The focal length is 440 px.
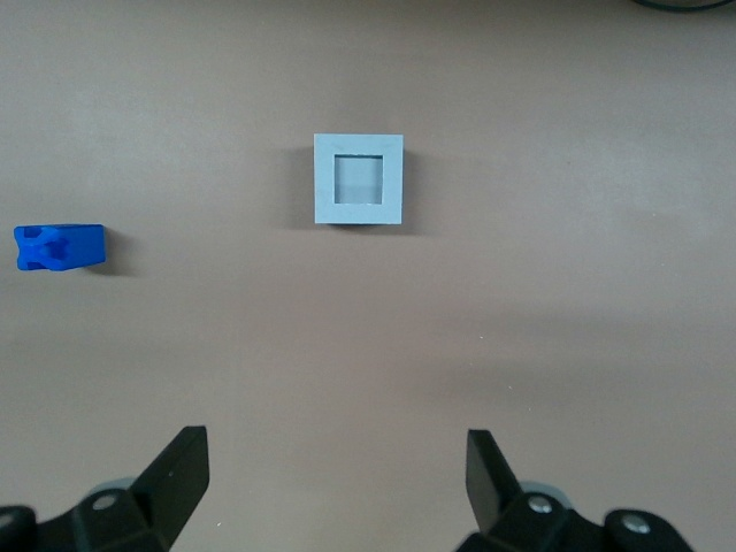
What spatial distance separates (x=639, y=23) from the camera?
1.692ft

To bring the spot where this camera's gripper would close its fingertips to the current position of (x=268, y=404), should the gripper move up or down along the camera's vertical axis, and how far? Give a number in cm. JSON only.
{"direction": "down", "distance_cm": 11.0}

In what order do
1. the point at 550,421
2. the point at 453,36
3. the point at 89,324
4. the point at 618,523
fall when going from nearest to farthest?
the point at 618,523 < the point at 453,36 < the point at 89,324 < the point at 550,421

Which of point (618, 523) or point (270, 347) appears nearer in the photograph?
point (618, 523)

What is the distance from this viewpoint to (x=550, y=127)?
52.9 cm

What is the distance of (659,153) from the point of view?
53.8 centimetres

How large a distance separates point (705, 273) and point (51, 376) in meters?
0.84

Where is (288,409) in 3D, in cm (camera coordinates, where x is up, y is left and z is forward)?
(-17.1, 10.9, 56.8)

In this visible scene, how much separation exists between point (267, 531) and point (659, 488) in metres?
0.54

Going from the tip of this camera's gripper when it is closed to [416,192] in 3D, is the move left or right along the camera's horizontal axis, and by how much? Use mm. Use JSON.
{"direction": "right", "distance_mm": 62}

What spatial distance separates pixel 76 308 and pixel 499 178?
21.33 inches

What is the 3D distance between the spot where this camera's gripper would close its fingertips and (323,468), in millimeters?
474

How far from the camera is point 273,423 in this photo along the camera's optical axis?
0.57 m

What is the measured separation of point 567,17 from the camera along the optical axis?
0.51m

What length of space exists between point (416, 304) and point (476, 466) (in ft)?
1.40

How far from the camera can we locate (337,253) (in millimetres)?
542

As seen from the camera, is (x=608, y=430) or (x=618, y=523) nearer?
(x=618, y=523)

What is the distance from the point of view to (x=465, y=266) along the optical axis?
0.55 m

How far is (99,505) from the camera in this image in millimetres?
94

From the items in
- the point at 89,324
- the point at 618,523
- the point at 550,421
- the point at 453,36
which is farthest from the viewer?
the point at 550,421

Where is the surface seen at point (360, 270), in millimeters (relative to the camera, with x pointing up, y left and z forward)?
(7, 16, 546)

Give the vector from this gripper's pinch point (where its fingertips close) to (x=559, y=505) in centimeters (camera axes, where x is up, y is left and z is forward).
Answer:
(0.3, -5.1, -5.9)

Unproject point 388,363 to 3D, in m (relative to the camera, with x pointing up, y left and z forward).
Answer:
(-0.111, -0.019, 0.564)

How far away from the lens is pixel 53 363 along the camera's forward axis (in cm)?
54.8

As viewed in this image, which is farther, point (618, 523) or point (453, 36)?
point (453, 36)

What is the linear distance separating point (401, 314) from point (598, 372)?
0.887ft

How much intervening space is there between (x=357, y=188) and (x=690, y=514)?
0.64 meters
